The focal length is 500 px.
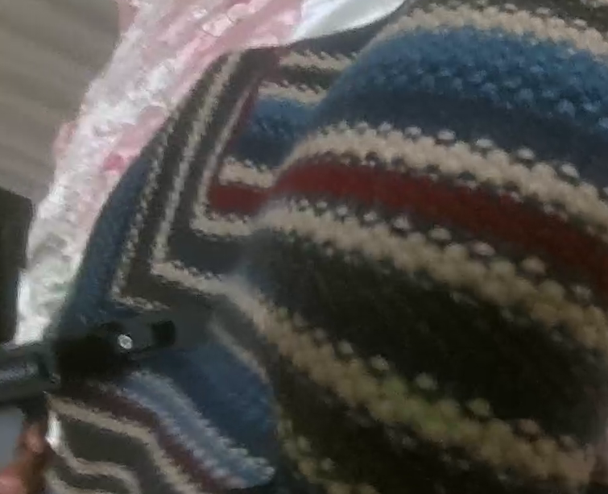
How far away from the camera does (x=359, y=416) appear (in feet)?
0.245

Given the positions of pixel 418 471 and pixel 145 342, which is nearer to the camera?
pixel 418 471

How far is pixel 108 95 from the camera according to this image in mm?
645

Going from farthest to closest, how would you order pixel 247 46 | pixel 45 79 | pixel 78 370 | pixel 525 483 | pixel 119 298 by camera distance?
1. pixel 45 79
2. pixel 247 46
3. pixel 119 298
4. pixel 78 370
5. pixel 525 483

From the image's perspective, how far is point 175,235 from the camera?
0.230 meters

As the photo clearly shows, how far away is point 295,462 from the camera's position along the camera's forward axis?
8.4 cm

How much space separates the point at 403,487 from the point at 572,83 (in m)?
0.072

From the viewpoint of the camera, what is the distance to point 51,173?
2.369 feet

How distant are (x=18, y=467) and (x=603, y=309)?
256 millimetres

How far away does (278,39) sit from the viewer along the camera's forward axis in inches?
12.70

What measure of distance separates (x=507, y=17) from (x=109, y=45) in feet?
4.506

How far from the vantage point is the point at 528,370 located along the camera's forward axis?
0.218 feet

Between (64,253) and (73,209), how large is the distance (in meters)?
0.058

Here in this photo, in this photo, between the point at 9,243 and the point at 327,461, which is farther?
the point at 9,243

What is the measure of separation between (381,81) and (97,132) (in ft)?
1.966

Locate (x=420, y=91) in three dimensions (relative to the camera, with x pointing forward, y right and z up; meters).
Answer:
(0.083, 0.019, 0.028)

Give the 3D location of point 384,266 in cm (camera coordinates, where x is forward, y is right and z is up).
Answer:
(7.6, 1.2, -0.3)

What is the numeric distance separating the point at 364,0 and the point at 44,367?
25.1 centimetres

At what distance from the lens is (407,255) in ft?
0.245

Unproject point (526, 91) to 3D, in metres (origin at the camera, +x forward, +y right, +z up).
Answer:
(0.073, 0.035, 0.027)

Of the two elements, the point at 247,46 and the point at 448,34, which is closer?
the point at 448,34

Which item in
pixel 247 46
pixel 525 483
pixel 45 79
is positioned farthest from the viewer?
pixel 45 79

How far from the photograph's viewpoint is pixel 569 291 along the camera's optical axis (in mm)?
66
